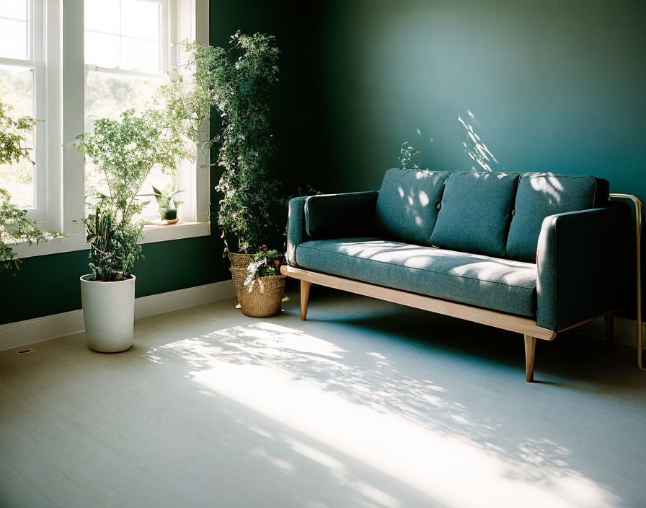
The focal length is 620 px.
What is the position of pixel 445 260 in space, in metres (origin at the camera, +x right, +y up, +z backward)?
(0.64, -0.03, -3.26)

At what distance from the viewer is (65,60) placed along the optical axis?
3.48 m

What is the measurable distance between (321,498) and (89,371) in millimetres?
1579

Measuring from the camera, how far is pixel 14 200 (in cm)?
346

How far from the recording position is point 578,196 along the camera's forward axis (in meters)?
3.24

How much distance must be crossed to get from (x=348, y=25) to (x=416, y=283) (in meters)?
2.40

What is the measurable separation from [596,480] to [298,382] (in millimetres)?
1336

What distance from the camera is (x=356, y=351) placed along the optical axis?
134 inches

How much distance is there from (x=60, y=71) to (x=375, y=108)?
7.19ft

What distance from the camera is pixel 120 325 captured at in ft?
10.8

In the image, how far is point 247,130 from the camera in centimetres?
398

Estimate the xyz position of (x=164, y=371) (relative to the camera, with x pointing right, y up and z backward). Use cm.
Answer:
(-77, -57, -304)

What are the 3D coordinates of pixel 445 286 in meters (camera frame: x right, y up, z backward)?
(0.62, -0.17, -3.17)

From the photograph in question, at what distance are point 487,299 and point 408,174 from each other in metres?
1.38

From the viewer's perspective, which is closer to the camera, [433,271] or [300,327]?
[433,271]

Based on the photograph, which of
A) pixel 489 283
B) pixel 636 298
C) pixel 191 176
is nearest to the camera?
pixel 489 283

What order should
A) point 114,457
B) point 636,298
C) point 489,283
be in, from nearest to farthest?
point 114,457 → point 489,283 → point 636,298

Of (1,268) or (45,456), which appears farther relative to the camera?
(1,268)

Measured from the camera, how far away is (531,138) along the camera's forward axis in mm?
3842

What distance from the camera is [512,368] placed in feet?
10.4

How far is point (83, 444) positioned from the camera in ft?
7.56

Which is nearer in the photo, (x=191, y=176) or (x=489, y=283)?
(x=489, y=283)

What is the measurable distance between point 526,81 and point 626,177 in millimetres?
848
